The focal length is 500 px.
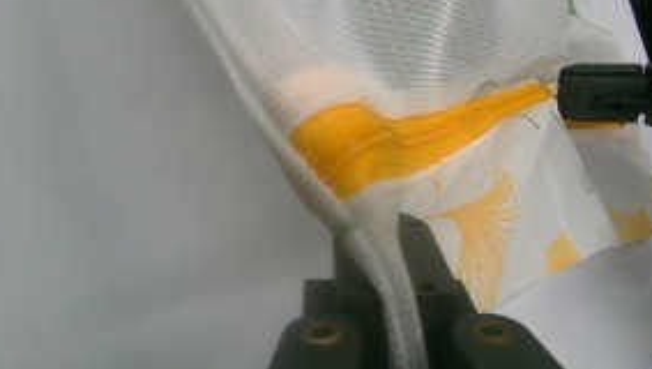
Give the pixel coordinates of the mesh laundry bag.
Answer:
(392, 24)

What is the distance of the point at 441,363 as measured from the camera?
7.6 centimetres

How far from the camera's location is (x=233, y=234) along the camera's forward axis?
0.181 m

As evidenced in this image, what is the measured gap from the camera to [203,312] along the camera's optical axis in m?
0.168

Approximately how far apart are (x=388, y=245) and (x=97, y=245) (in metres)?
0.102

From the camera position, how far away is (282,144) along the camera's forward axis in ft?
0.396

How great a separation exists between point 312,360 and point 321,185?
50mm

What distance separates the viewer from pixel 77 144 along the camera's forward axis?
156 millimetres

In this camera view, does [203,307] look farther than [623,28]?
No

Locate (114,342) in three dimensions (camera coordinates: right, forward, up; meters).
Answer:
(-0.066, 0.150, -0.049)

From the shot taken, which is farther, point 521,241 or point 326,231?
point 521,241

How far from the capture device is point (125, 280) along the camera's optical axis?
156 millimetres

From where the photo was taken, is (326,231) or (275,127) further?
(326,231)

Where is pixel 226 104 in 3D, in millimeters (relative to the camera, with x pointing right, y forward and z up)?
(-37, 189, 29)

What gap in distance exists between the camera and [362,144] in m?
0.142

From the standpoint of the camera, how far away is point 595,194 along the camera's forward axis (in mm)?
320

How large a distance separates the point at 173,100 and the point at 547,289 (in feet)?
0.768

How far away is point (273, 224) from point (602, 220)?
0.771 ft
